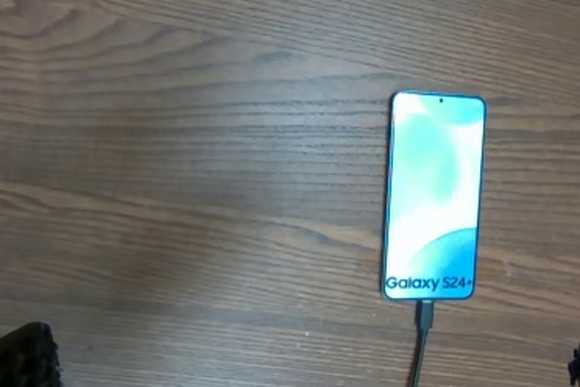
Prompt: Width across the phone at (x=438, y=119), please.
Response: 2.9 in

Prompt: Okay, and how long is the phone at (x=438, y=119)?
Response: 6.1 in

